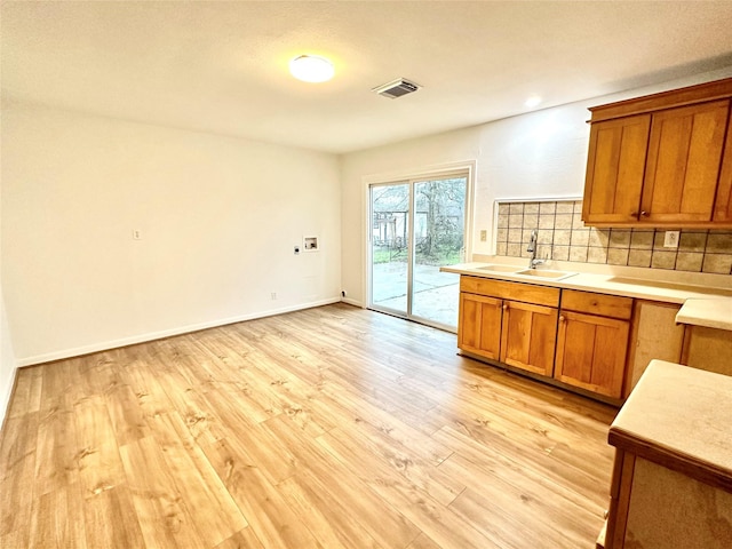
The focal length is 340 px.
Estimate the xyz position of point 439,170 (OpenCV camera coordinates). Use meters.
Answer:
(0.89, -1.25, 4.07)

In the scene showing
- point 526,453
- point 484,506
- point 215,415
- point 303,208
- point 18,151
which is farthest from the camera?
point 303,208

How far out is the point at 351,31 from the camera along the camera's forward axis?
6.15ft

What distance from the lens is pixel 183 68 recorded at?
2311 mm

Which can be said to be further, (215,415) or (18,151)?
(18,151)

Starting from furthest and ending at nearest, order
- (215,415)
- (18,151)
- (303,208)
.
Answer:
1. (303,208)
2. (18,151)
3. (215,415)

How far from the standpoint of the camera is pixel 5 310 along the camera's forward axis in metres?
2.99

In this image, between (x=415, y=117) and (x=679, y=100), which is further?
(x=415, y=117)

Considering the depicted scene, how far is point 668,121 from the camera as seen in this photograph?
229 cm

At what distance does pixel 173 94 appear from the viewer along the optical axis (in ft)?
9.16

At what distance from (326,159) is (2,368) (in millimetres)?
4256

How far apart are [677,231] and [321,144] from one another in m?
3.92

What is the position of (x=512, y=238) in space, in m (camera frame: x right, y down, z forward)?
(1.51, -0.37, 3.46)

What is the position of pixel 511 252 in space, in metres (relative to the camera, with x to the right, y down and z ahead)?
(1.51, -0.23, 3.48)

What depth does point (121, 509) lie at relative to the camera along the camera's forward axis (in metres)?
1.66

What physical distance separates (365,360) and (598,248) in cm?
233

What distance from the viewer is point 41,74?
7.92 feet

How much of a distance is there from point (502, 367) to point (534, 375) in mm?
286

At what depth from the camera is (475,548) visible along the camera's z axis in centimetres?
146

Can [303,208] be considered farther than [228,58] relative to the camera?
Yes

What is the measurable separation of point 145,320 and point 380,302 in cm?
309

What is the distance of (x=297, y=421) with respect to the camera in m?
2.37

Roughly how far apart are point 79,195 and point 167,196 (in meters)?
0.77
